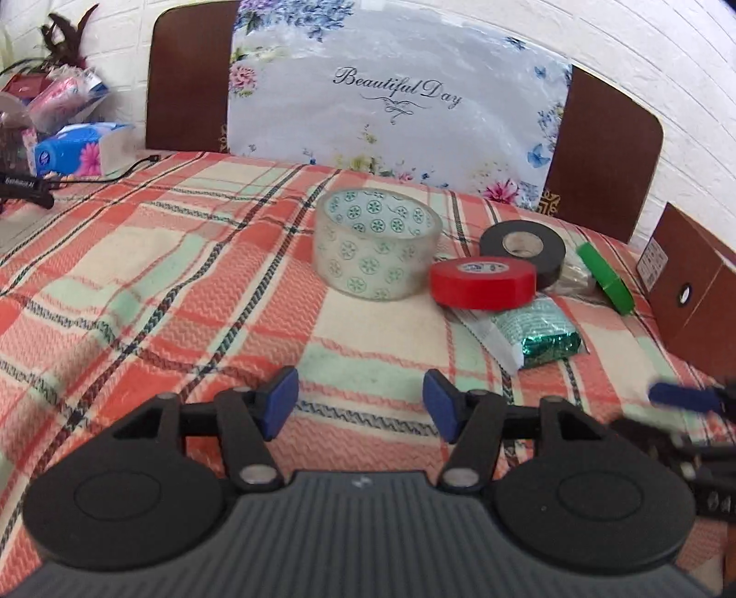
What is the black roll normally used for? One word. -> Insulating
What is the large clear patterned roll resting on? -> It is resting on the plaid cloth.
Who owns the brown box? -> I can't tell from the photo who owns the brown box.
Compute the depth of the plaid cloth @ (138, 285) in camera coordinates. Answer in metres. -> About 0.180 metres.
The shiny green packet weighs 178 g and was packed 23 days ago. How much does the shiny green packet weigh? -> 178 g
